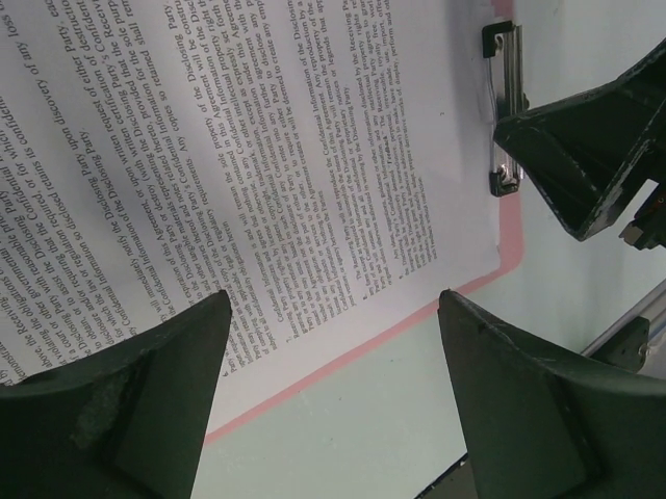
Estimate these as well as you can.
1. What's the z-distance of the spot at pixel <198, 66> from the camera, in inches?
6.1 inches.
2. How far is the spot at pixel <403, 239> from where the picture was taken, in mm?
233 millimeters.
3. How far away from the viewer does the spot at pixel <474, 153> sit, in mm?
240 millimeters.
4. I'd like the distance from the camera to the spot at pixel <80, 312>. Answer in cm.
15.6 centimeters.
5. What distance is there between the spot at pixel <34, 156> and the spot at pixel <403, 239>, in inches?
6.8 inches.
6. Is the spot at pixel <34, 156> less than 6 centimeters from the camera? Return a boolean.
False
